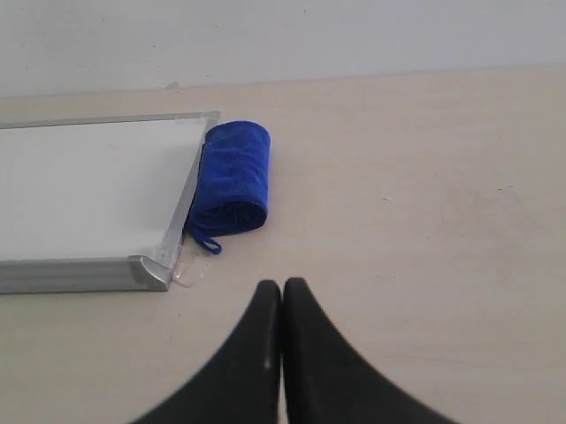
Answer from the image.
farther of the point at (x=519, y=107) and the point at (x=422, y=314) - the point at (x=519, y=107)
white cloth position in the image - not found
cloth in view - true
